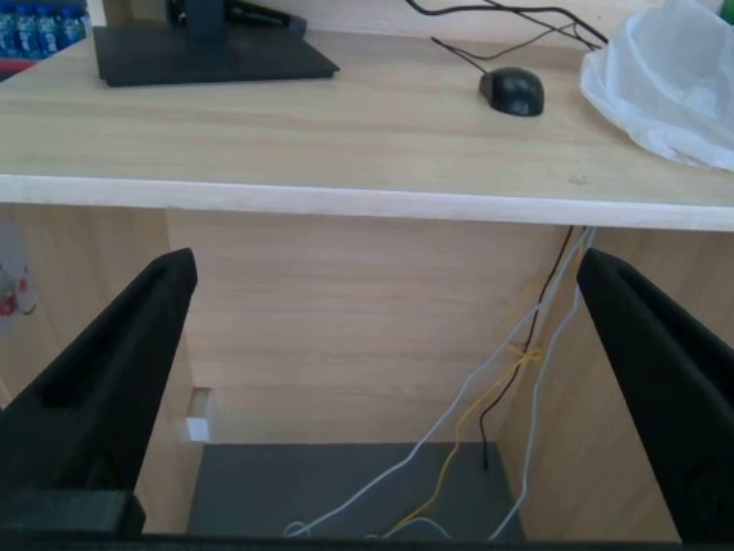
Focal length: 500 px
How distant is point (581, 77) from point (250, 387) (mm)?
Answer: It's about 906 mm.
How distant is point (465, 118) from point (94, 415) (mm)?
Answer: It's about 430 mm.
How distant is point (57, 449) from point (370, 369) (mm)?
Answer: It's about 1048 mm.
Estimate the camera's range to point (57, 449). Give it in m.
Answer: Roughly 0.069 m.
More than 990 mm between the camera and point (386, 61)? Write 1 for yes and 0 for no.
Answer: 0
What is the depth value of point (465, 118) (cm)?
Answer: Approximately 45.2 cm.
